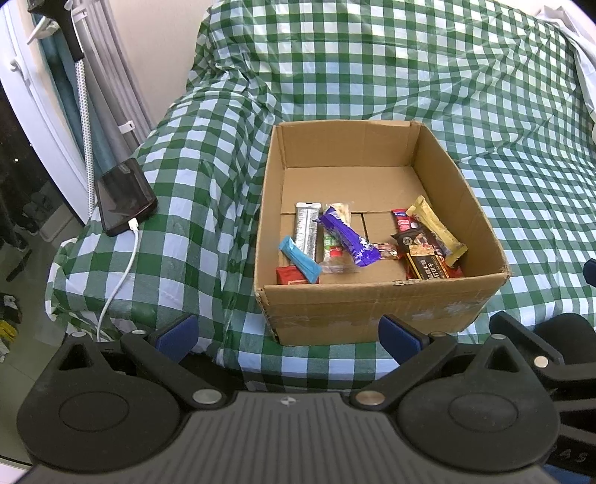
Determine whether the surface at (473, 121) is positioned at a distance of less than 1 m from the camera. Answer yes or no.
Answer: Yes
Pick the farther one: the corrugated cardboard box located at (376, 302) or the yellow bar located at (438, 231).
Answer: The yellow bar
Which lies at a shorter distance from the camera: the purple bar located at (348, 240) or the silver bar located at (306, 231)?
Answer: The purple bar
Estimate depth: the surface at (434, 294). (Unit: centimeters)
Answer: 25.2 cm
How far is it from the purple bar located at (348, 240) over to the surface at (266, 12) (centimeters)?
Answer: 63.4 cm
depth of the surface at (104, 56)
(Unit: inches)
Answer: 22.6 in
